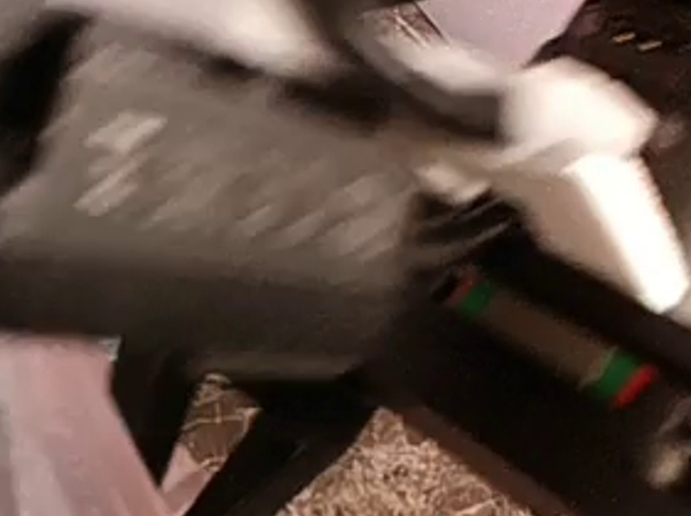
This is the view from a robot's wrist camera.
Guess how far point [340, 278] is from the lens. In mm, please. Answer: ~72 millimetres
Which object has the greater depth, point [500, 6] or point [608, 431]? Answer: Point [500, 6]
Let me check the distance from point [500, 6] to point [367, 106]. In mm, please. Answer: ~691 millimetres
depth of point [367, 106]
In mm, please. Answer: ~67 millimetres
